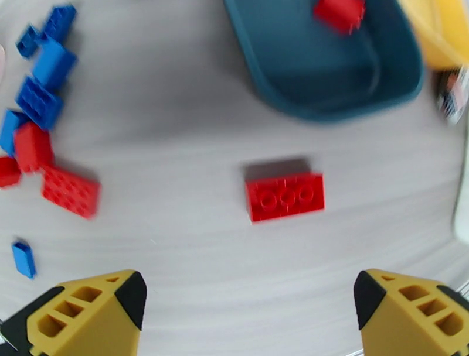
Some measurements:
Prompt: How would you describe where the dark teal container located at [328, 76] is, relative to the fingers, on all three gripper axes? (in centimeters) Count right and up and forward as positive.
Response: [+8.0, +7.0, +16.8]

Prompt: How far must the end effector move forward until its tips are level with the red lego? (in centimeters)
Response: 10.7

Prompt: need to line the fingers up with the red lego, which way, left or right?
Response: right

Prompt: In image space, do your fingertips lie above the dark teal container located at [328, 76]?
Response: no

